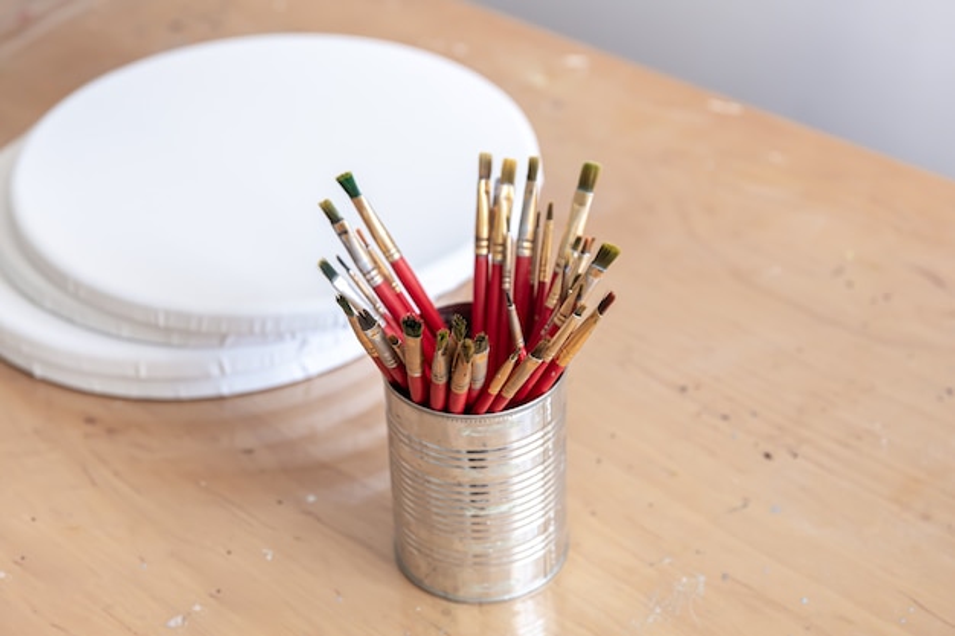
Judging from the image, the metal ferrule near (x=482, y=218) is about 34 mm long.
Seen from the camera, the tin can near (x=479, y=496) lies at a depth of 929 mm.
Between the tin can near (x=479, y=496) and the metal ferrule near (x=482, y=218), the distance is 125 mm.
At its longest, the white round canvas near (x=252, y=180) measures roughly 301 mm.
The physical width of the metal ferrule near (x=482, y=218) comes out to 7 mm.
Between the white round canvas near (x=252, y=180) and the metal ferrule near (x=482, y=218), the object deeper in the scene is the white round canvas.
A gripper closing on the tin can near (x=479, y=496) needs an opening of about 78 mm.
